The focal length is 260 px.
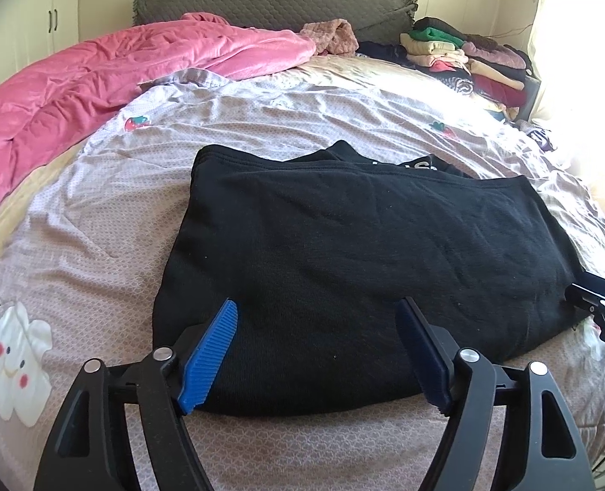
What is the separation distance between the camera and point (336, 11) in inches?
50.73

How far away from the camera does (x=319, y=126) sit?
0.344 metres

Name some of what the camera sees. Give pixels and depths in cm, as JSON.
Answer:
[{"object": "bed", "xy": [100, 220], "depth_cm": 19.6}, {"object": "black sweatshirt", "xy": [357, 241], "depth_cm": 17.1}]

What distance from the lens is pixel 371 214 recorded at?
0.192 meters

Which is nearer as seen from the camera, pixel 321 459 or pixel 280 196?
pixel 321 459

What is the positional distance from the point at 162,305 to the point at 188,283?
0.020 m

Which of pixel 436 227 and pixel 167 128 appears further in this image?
pixel 167 128

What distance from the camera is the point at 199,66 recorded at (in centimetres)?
56.0

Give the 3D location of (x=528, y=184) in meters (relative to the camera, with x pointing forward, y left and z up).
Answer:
(0.258, -0.312, 0.081)

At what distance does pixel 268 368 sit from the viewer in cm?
11.5

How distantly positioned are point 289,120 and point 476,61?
1723 millimetres

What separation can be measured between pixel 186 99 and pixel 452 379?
617mm

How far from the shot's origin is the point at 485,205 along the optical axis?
22.3cm

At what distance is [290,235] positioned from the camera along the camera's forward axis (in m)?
0.168

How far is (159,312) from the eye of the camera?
126 mm

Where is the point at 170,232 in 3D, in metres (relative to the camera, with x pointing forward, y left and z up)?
(0.193, 0.106, 0.010)

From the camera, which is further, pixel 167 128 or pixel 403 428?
pixel 167 128

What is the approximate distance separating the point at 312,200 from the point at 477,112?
867mm
